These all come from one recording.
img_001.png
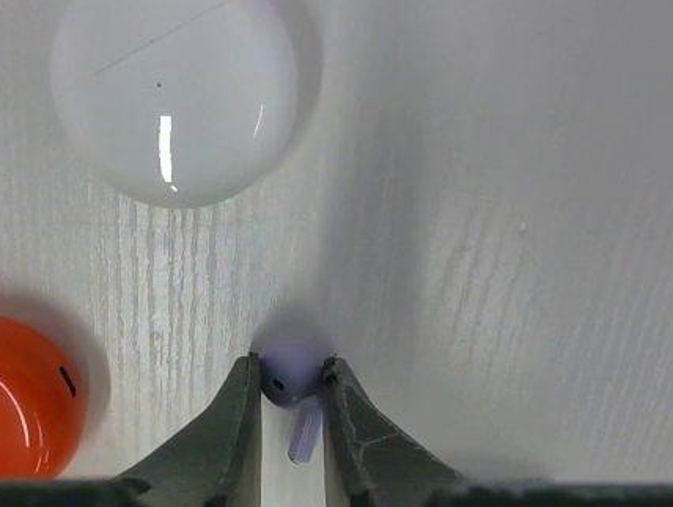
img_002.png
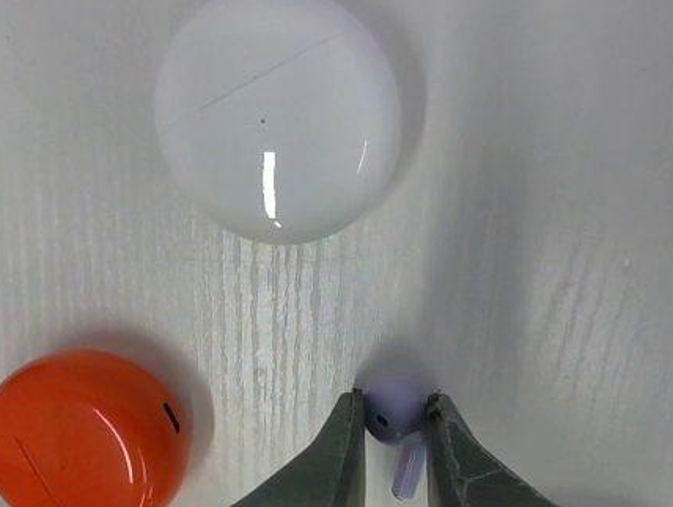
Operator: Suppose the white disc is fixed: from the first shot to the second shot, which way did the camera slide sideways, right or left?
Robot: Left.
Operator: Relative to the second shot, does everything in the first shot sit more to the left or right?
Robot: Left.
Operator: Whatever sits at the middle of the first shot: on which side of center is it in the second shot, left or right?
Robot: Right.
